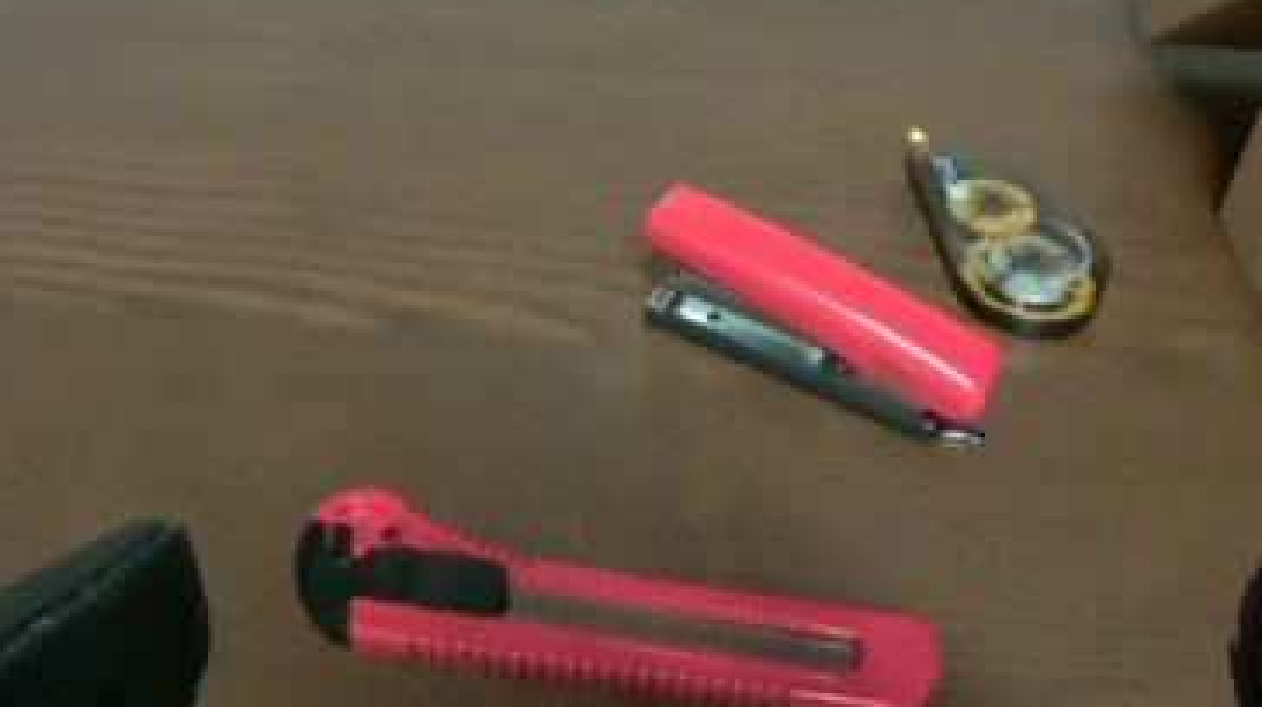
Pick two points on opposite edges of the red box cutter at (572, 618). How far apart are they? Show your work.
Actual size ≈ 14.1 cm
Edges: (300, 553), (920, 703)
Size in pixels = sqrt((920 - 300)^2 + (703 - 553)^2) = 638 px
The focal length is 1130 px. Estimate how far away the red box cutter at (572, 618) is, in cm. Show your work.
Depth = focal length * actual size / size in pixels = 1130 * 14.1 / 638 = 25.0 cm
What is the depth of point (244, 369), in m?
0.311
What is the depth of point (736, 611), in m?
0.252
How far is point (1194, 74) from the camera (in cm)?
45.9
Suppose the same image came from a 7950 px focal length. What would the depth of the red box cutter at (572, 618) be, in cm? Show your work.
Depth = focal length * actual size / size in pixels = 7950 * 14.1 / 638 = 175.7 cm
